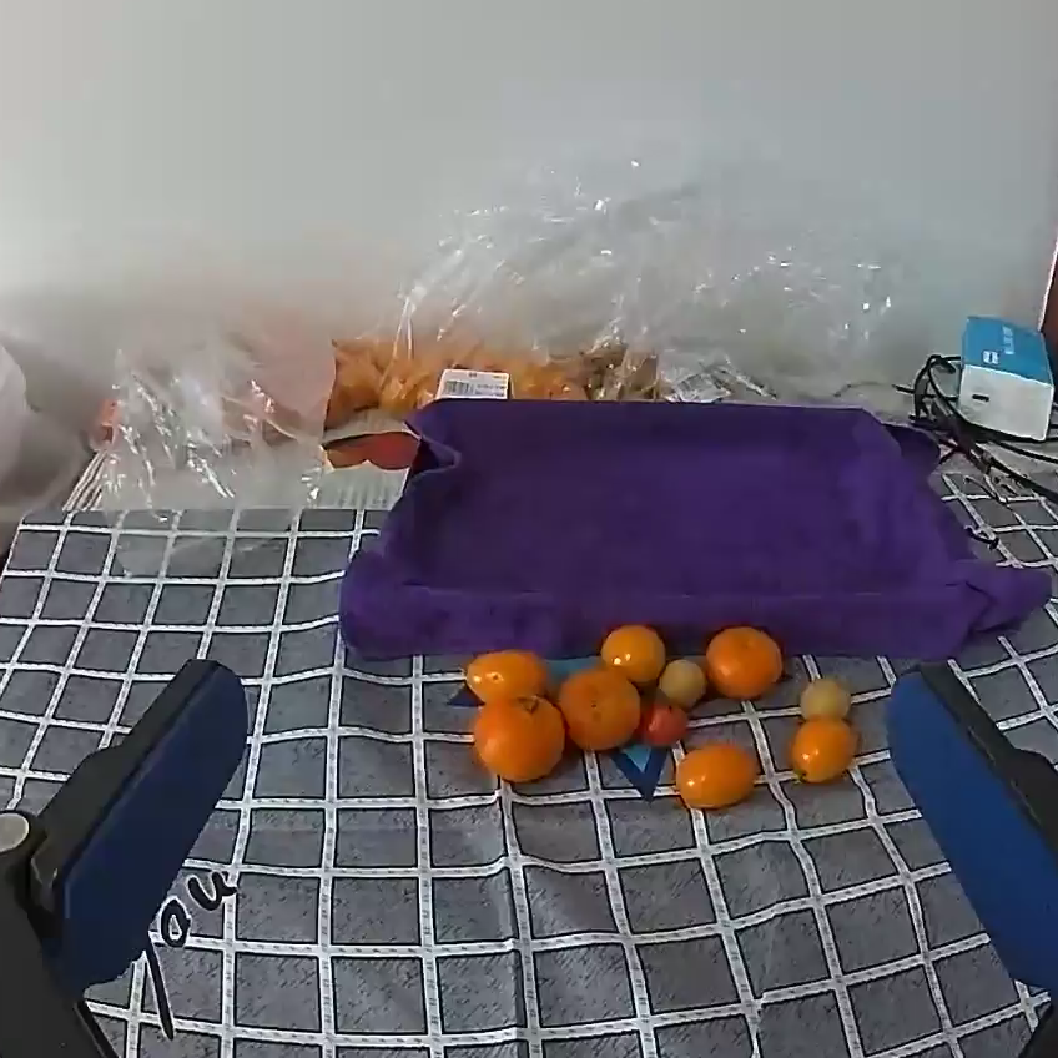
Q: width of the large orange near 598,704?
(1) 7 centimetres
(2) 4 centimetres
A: 2
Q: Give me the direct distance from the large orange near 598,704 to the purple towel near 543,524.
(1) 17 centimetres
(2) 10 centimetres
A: 1
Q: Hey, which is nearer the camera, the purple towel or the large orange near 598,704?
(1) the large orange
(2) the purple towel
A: 1
